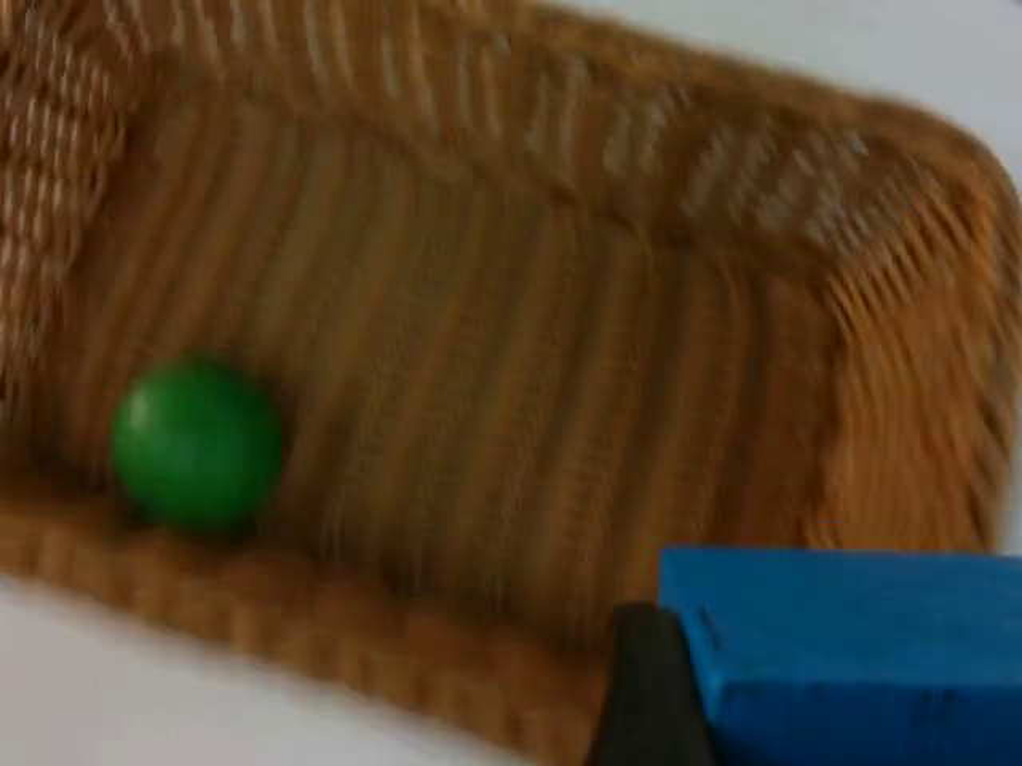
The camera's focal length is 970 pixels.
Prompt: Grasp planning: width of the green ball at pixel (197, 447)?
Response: Around 4 cm across.

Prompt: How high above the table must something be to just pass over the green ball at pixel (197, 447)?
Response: It reaches 4 cm.

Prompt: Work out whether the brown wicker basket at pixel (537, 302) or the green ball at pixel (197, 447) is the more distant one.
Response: That would be the brown wicker basket.

